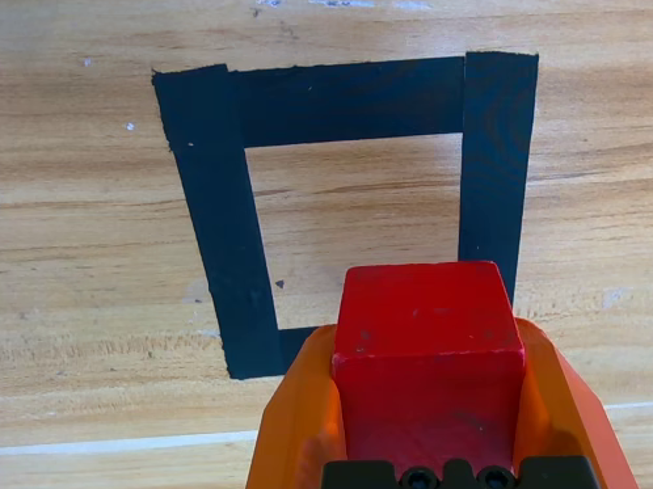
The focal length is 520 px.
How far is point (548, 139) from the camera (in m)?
0.15
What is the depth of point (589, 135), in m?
0.15
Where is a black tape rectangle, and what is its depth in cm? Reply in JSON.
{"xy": [220, 228], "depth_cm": 15.8}
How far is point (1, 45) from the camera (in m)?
0.13
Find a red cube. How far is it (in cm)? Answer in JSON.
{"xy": [425, 336], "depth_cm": 11.0}
